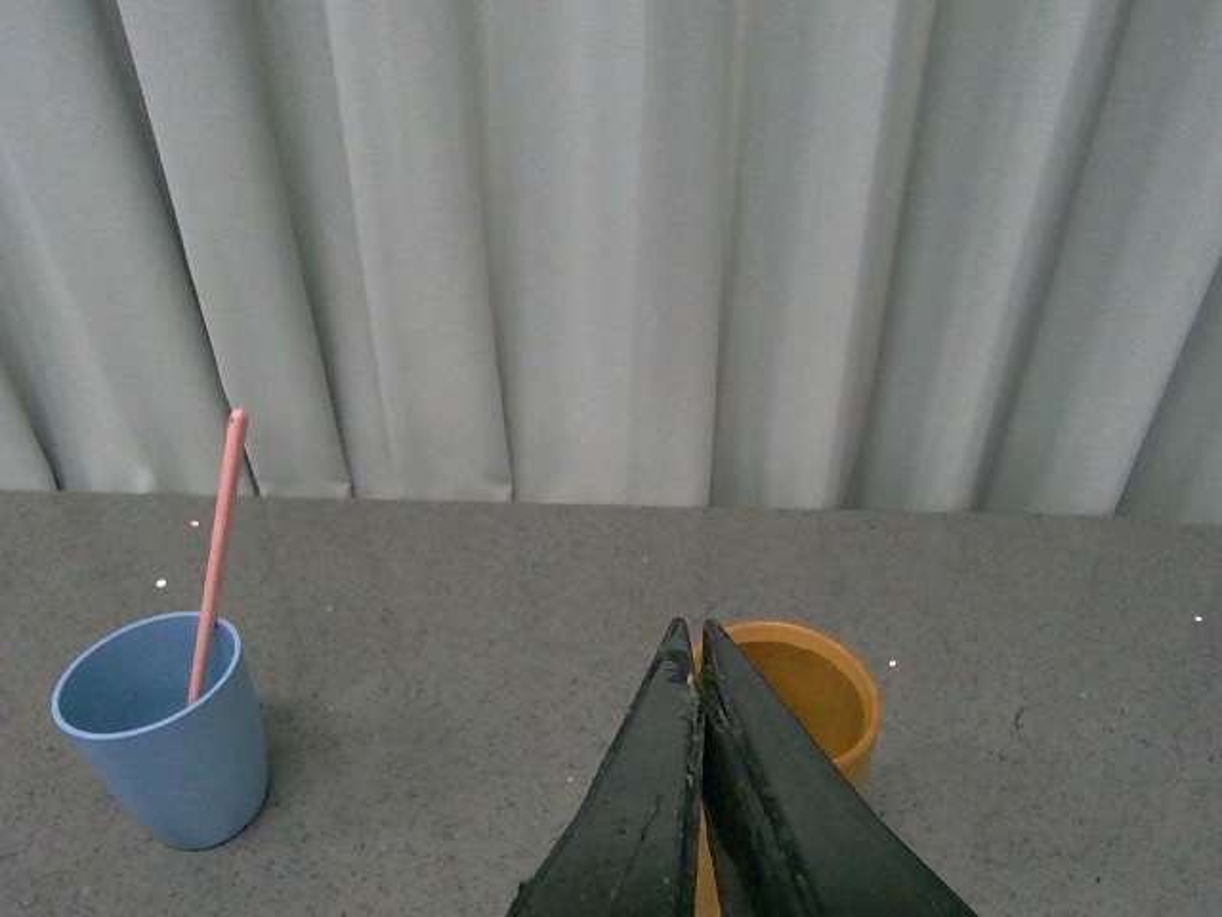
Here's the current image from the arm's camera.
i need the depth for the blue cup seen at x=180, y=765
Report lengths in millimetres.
342 millimetres or so.
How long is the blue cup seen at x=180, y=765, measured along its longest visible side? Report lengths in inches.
Around 4.6 inches long.
